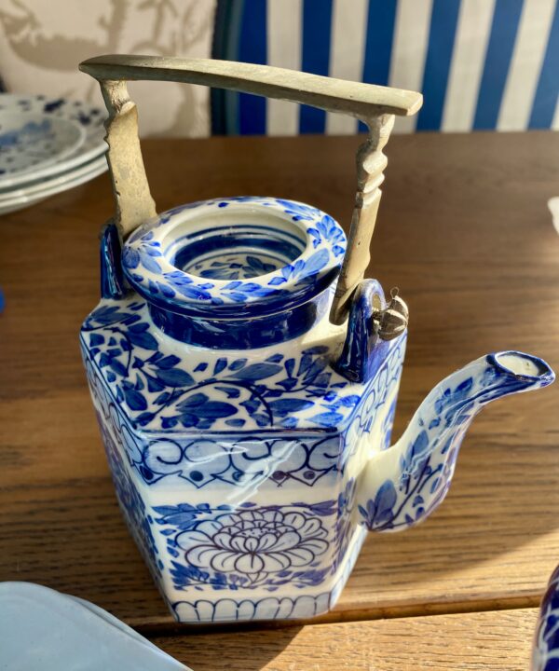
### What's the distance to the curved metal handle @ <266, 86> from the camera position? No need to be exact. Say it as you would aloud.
Four hundred fifteen millimetres.

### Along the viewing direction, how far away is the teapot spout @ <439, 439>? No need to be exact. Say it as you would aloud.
Four hundred fifty-three millimetres.

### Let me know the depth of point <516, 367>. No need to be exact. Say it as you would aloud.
Four hundred twenty-one millimetres.

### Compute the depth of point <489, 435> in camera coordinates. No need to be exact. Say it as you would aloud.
Five hundred eighty millimetres.

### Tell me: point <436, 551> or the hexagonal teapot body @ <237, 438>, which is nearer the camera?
The hexagonal teapot body @ <237, 438>.

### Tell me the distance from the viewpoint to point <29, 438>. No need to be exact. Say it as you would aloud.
Five hundred seventy-seven millimetres.

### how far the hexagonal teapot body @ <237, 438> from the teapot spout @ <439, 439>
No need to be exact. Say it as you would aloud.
Eighty-eight millimetres.

